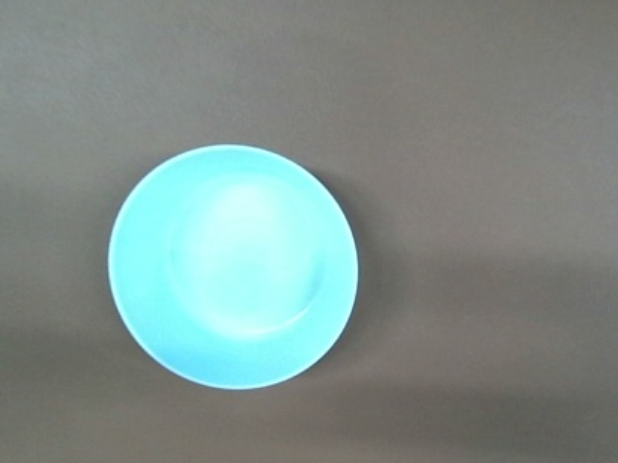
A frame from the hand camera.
What distance is the sky blue bowl at 235,254 from the camera at? Answer in a sentence. Answer: It's about 31.8 cm away.
19 cm wide hole, the sky blue bowl at 235,254 pass or not Answer: yep
